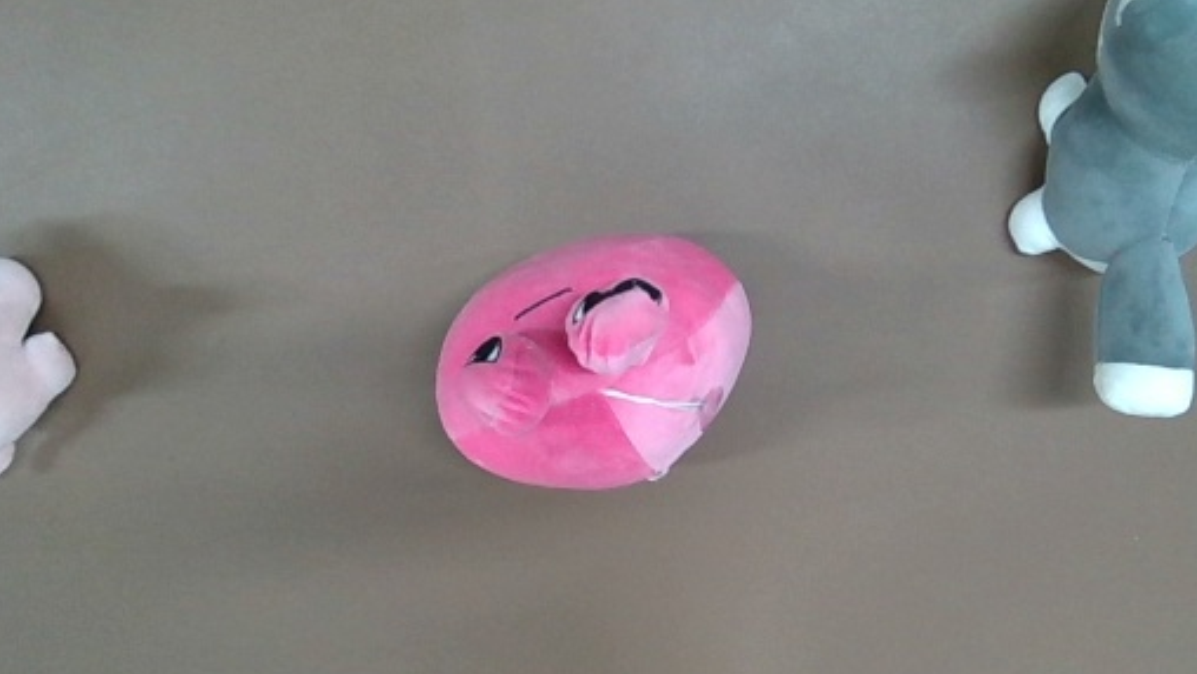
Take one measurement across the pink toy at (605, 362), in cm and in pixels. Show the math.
True span ≈ 16.6 cm
Edges: (439, 362), (741, 362)
Apparent span = 741 - 439 = 302 px
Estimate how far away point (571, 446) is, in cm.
49.1
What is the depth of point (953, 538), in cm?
64.8
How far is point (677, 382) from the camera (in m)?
0.480
